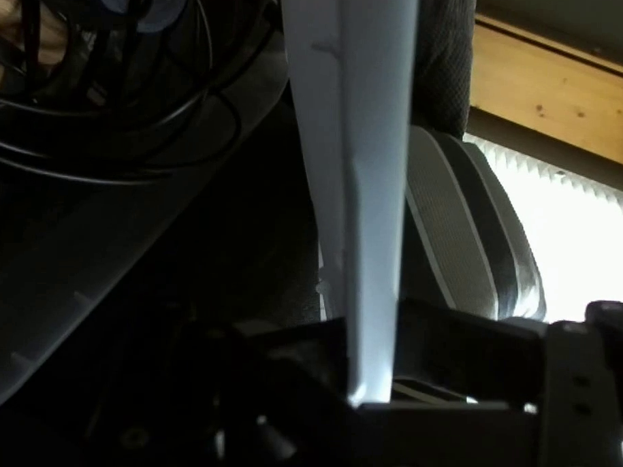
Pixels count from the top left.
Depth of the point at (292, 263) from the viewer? Maybe 51.5 cm.
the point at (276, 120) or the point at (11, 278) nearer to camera The point at (11, 278).
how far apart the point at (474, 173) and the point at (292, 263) About 48.2 cm.
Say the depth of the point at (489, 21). I'd say 185.0 cm.
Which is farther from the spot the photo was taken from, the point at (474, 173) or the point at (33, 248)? That's the point at (474, 173).
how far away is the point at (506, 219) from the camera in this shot Close to 85.4 cm.
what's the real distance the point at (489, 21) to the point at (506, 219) 128.1 cm
